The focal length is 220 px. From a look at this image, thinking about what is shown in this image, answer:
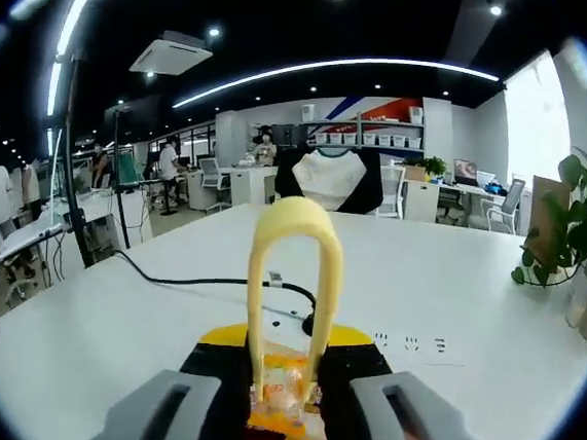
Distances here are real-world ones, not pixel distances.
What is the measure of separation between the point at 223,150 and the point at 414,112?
4.72 metres

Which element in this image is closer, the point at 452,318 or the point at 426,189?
the point at 452,318

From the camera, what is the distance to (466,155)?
3.35m

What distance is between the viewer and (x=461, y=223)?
250.5 centimetres

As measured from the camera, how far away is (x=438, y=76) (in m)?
2.74

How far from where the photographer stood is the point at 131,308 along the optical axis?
0.25 metres

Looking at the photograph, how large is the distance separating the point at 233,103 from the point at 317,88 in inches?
86.74

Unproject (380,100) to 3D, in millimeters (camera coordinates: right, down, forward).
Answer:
(2011, -2750, 4110)

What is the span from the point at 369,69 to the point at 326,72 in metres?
0.90

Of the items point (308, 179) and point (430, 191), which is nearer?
point (308, 179)

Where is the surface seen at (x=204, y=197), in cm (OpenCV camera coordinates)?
(-164.1, -41.6, 372.8)

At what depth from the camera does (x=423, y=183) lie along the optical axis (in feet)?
6.79

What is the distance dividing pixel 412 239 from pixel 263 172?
319.4 cm

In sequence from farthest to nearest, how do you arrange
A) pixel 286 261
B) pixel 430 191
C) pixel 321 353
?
pixel 430 191, pixel 286 261, pixel 321 353

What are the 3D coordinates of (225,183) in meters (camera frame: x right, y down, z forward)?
(-1.156, -0.631, 3.536)

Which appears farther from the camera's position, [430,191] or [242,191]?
[242,191]

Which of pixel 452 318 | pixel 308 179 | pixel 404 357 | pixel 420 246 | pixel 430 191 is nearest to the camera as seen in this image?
pixel 404 357

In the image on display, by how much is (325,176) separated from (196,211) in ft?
11.59

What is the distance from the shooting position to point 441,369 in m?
0.15

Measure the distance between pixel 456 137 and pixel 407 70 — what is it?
5.660 feet

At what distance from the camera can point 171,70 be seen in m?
2.27

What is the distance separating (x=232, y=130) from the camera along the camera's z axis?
5.22 meters

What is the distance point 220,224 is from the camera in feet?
2.22
